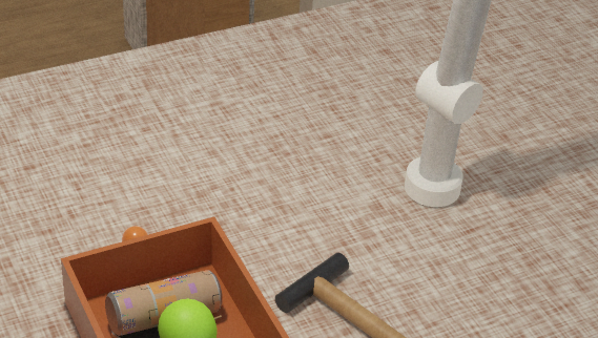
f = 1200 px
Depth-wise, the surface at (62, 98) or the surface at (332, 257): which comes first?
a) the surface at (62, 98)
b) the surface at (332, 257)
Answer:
b
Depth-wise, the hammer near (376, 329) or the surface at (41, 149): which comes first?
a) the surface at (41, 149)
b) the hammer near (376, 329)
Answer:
b
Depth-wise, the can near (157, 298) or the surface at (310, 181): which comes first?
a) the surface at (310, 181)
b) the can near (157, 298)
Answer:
b
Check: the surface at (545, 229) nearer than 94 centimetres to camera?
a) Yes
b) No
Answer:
b
